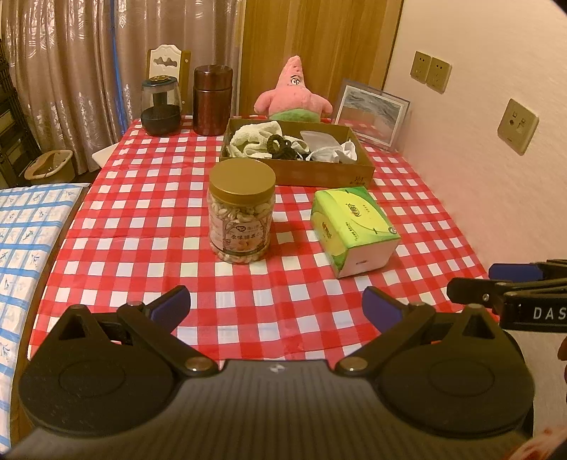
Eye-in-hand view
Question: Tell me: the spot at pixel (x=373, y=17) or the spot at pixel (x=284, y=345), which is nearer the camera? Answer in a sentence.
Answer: Checking the spot at pixel (x=373, y=17) against the spot at pixel (x=284, y=345), the one with less depth is the spot at pixel (x=284, y=345).

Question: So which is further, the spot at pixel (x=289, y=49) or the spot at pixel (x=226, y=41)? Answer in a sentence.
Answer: Of the spot at pixel (x=289, y=49) and the spot at pixel (x=226, y=41), the one farther from the camera is the spot at pixel (x=226, y=41).

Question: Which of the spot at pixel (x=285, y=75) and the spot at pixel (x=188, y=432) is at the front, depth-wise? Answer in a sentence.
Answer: Of the spot at pixel (x=285, y=75) and the spot at pixel (x=188, y=432), the camera is closer to the spot at pixel (x=188, y=432).

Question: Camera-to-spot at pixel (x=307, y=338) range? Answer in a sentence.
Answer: The spot at pixel (x=307, y=338) has a depth from the camera of 32.9 centimeters.

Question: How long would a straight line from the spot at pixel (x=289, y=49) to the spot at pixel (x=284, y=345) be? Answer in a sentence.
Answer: Measured in 3D, the distance from the spot at pixel (x=289, y=49) to the spot at pixel (x=284, y=345) is 80.0 centimeters.

